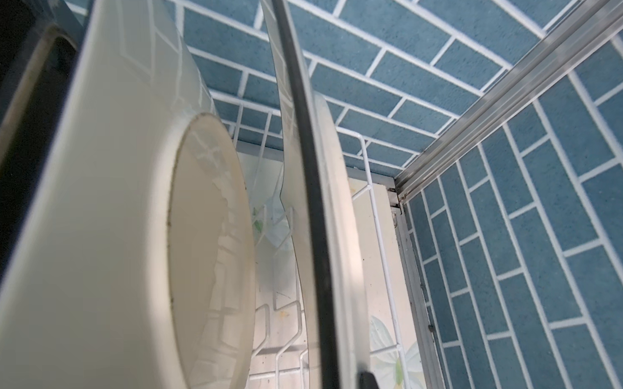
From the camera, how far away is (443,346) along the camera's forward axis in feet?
1.322

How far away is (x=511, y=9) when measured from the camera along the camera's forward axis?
28.9cm

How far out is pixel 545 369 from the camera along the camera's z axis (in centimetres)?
27.3

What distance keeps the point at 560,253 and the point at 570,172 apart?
0.086 metres

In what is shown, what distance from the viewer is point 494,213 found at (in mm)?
365

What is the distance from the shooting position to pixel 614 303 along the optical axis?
0.233 metres

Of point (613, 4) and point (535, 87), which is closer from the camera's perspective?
point (613, 4)

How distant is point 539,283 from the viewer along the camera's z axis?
0.296 metres

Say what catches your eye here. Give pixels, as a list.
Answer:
- black-rimmed white plate [315, 223]

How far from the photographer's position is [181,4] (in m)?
0.277

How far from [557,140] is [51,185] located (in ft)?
1.389

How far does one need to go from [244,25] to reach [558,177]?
1.211 ft

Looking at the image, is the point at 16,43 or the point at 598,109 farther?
the point at 598,109

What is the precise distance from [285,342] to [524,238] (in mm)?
307

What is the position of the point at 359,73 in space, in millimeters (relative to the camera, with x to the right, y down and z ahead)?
(60, -132, 344)

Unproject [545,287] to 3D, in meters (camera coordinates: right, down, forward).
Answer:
(0.269, 0.099, 0.289)

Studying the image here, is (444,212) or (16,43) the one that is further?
(444,212)

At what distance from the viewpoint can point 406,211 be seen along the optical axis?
1.748 feet
